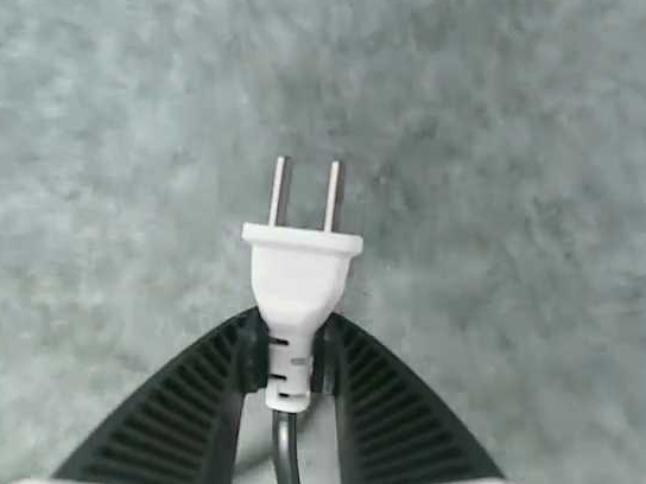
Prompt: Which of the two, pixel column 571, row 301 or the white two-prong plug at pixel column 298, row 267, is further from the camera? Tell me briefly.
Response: Pixel column 571, row 301 is deeper.

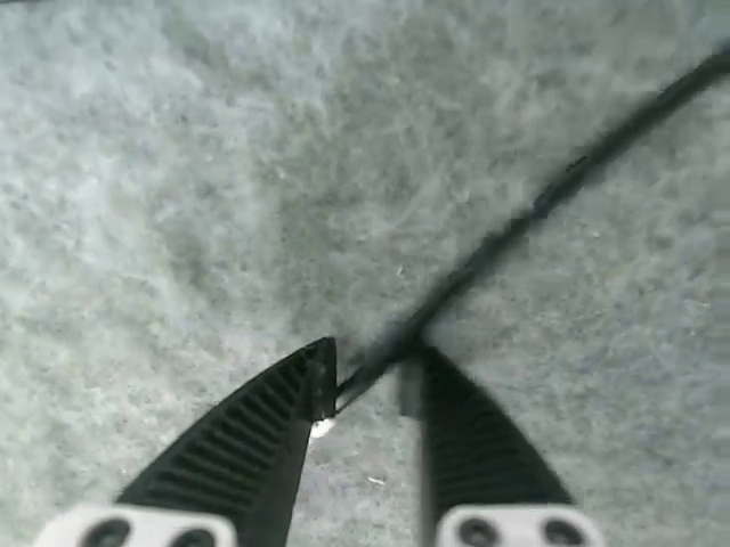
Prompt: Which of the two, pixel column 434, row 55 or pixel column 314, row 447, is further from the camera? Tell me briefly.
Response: Pixel column 314, row 447 is deeper.

